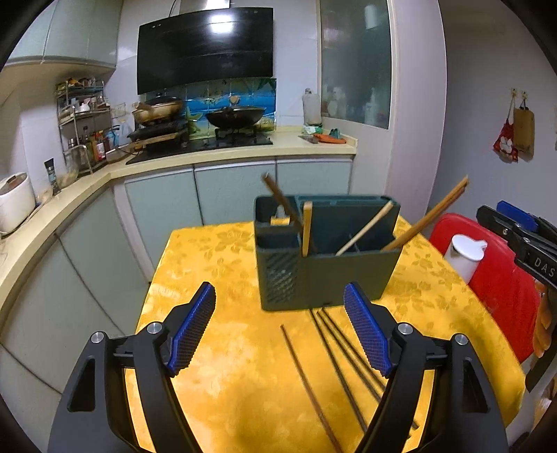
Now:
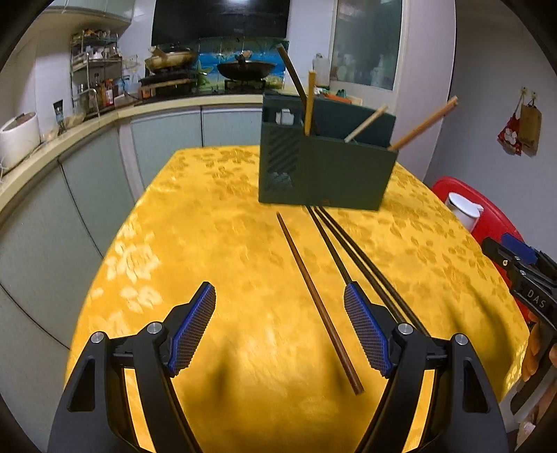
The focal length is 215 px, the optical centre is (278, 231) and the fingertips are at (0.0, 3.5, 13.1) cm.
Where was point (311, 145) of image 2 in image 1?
[309, 264]
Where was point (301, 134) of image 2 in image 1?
[299, 255]
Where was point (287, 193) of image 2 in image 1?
[289, 303]
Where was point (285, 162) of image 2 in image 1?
[285, 280]
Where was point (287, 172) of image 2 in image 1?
[287, 288]
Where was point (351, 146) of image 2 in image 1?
[350, 258]
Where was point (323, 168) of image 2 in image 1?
[323, 280]
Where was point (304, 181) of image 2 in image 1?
[305, 292]
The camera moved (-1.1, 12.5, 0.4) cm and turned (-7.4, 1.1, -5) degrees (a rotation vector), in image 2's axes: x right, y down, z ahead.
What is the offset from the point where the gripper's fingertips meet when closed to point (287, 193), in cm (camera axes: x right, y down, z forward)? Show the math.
Match in image 1: (289, 303)
Lens distortion: small
Corrected for the turn = (289, 303) rotated by (7.4, -1.1, 5) degrees = (280, 274)
Shift in y = 274 − 193 = 81 px
Pixels from centre = 274 − 231 = 43 px
Depth = (focal length × move down − pixels from centre × move ahead) / shift = (215 × 12.5 − 43 × 0.4) / 81 = (2687.5 − 17.2) / 81 = 2670.3 / 81 = 33.0 cm
Right of the camera = (x − centre x) × depth / focal length = (287 − 278) × 33.0 / 215 = 1.4 cm
Down from the camera = (y − centre y) × depth / focal length = (193 − 231) × 33.0 / 215 = -5.8 cm
From the fingertips = (right, down, depth) − fingertips = (1.4, -5.8, 33.0) − (0.0, 3.5, 13.1) = (1.4, -9.3, 19.9) cm
Between the fingers? no
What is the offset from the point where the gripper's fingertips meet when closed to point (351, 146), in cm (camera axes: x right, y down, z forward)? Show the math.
Match in image 1: (350, 258)
Lens distortion: too large to triangulate
Estimated depth ≈ 26.8 cm
Right of the camera ≈ 10.1 cm
Down from the camera ≈ -11.6 cm
From the fingertips = (right, down, depth) − fingertips = (10.1, -11.6, 26.8) − (0.0, 3.5, 13.1) = (10.1, -15.1, 13.7) cm
Between the fingers? no
